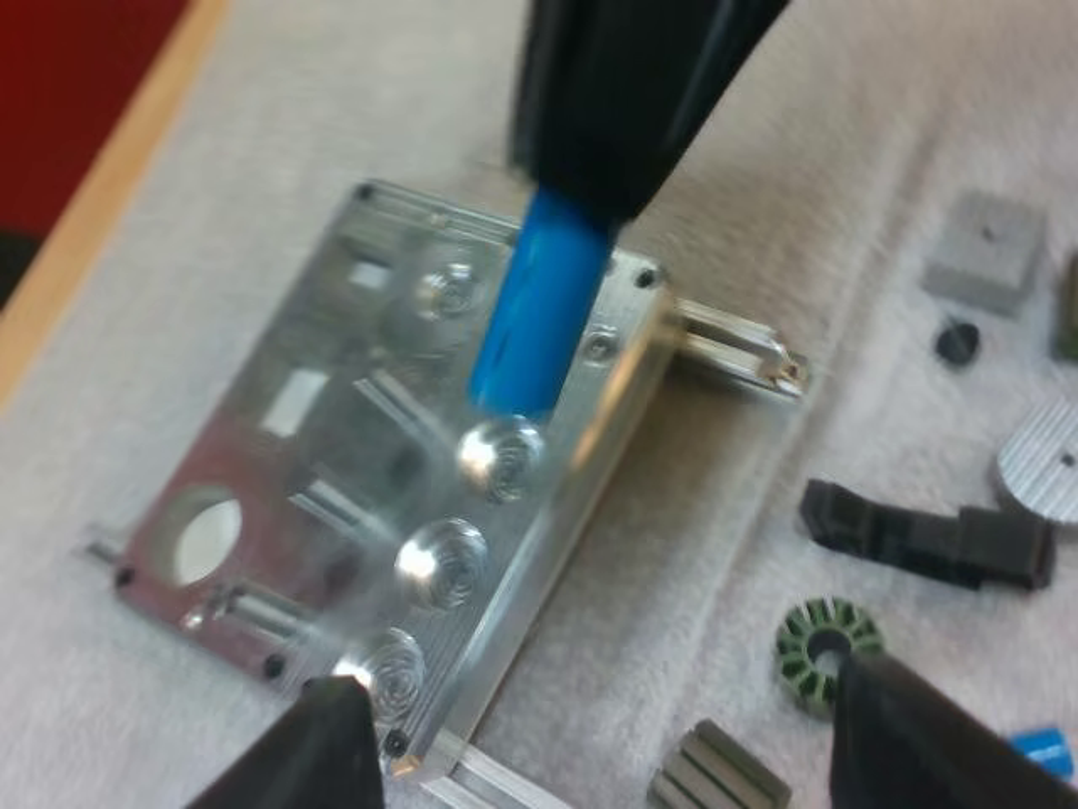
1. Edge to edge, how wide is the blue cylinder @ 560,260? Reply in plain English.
The blue cylinder @ 560,260 has a width of 16 millimeters.
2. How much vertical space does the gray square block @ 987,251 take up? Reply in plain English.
The gray square block @ 987,251 stands 26 millimeters high.
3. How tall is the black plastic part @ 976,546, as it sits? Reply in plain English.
The black plastic part @ 976,546 stands 34 millimeters high.
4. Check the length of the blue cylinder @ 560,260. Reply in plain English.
The real-world length of the blue cylinder @ 560,260 comes to approximately 39 millimeters.
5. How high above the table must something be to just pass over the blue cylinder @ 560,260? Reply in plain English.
The top of the blue cylinder @ 560,260 is 296 millimeters above the table.
